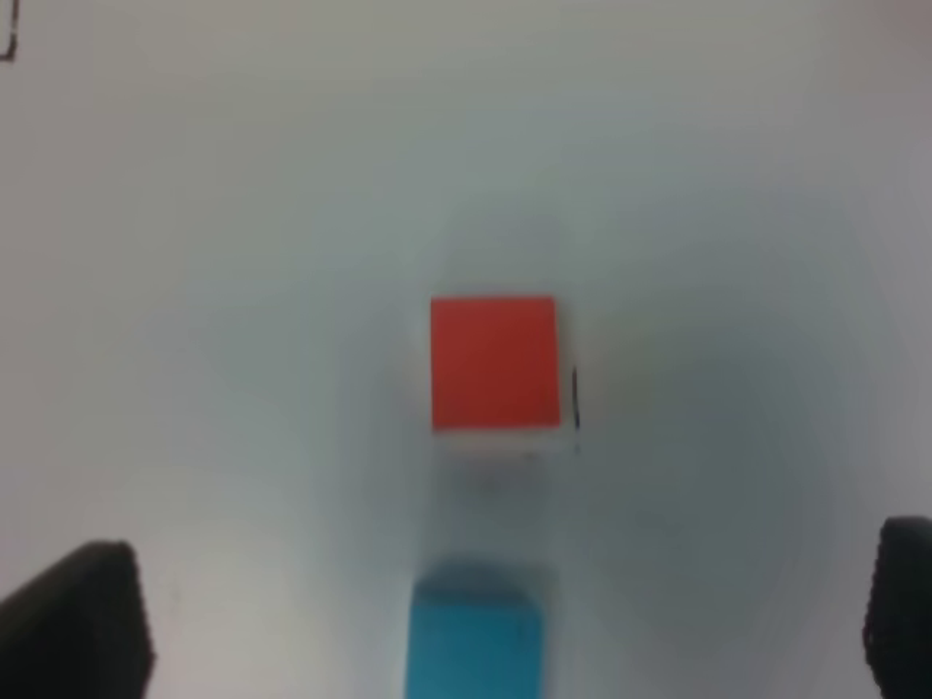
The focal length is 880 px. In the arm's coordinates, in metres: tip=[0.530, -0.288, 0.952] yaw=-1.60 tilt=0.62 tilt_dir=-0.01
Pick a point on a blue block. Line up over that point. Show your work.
Blue block: at (476, 638)
Going straight down, the gripper lands at: (466, 562)
Offset right in the picture ≈ 0.003 m
Offset up in the picture ≈ -0.022 m
Picture right, in the arm's axes = (cos(yaw), sin(yaw)) = (cos(-1.60), sin(-1.60)) = (-0.029, -1.000)
Picture up, in the arm's axes = (-sin(yaw), cos(yaw)) = (1.000, -0.029)
Move = offset right · picture right + offset up · picture up = 0.003 · (-0.029, -1.000) + (-0.022) · (1.000, -0.029) = (-0.022, -0.002) m
Goal = tip + move = (0.530, -0.288) + (-0.022, -0.002) = (0.508, -0.290) m
Length of the move = √((-0.022)² + (-0.002)²) = 0.022 m
Lined up before moving (within 0.02 m)? 0.022 ≥ 0.02, so no
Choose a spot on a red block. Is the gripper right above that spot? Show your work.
Red block: at (497, 364)
Going straight down, the gripper lands at: (466, 562)
Offset right in the picture ≈ 0.009 m
Offset up in the picture ≈ 0.059 m
Picture right, in the arm's axes = (cos(yaw), sin(yaw)) = (cos(-1.60), sin(-1.60)) = (-0.029, -1.000)
Picture up, in the arm's axes = (-sin(yaw), cos(yaw)) = (1.000, -0.029)
Move = offset right · picture right + offset up · picture up = 0.009 · (-0.029, -1.000) + 0.059 · (1.000, -0.029) = (0.059, -0.011) m
Goal = tip + move = (0.530, -0.288) + (0.059, -0.011) = (0.589, -0.299) m
Length of the move = √(0.059² + (-0.011)²) = 0.060 m
Lined up (within 0.02 m)? 0.060 ≥ 0.02, so no
